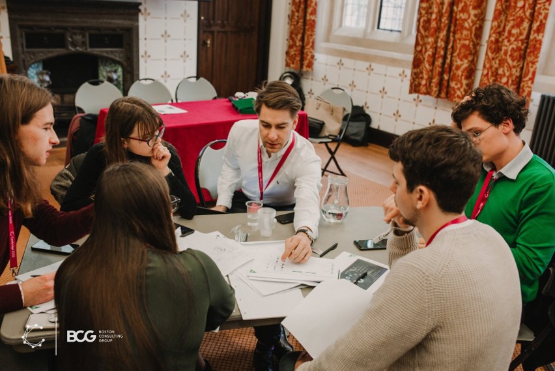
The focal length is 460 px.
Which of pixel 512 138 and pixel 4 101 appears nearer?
pixel 4 101

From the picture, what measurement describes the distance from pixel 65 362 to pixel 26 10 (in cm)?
466

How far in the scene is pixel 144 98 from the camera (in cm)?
451

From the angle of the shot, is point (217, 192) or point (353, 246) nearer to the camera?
point (353, 246)

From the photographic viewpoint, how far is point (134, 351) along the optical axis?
105 cm

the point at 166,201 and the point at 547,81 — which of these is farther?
the point at 547,81

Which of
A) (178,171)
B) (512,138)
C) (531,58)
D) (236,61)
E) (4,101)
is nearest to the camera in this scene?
(4,101)

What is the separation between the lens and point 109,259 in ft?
3.47

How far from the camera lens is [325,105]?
182 inches

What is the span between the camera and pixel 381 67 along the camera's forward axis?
559 cm

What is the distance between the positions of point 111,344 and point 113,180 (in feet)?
1.22

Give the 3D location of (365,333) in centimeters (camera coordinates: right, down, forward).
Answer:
(20, 34, 106)

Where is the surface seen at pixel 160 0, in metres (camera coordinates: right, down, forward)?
(-1.41, -2.22, 5.55)

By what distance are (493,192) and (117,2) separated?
4.72 metres

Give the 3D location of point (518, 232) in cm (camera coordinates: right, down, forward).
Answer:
(89, 17, 171)

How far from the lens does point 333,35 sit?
6.19 meters

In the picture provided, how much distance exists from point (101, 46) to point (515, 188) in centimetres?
490

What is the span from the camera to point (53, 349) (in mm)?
1327

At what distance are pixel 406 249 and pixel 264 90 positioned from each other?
1175 millimetres

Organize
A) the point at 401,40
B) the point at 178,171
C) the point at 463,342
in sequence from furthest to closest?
the point at 401,40
the point at 178,171
the point at 463,342

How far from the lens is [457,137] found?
115 cm

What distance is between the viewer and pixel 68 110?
5.26 meters

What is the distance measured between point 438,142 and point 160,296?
2.52 ft
